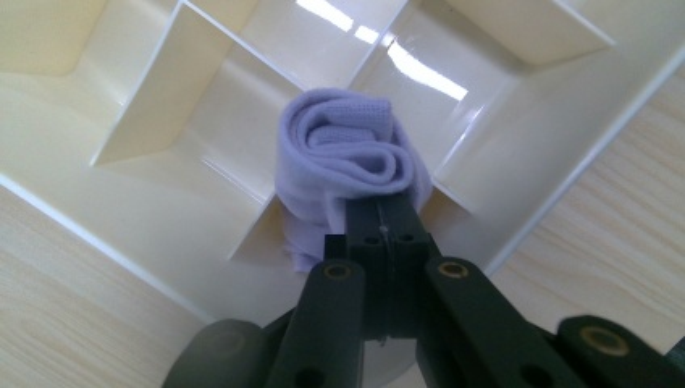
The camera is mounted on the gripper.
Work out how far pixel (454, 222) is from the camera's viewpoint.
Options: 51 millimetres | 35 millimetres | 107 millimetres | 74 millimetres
107 millimetres
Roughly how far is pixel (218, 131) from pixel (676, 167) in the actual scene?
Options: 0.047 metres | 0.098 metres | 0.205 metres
0.205 metres
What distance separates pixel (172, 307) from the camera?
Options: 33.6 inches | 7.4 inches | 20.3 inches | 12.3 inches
7.4 inches
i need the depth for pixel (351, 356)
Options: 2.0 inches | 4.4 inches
2.0 inches
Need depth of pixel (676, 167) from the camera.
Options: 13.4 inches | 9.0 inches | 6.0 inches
6.0 inches
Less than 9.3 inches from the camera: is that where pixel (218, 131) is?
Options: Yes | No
Yes
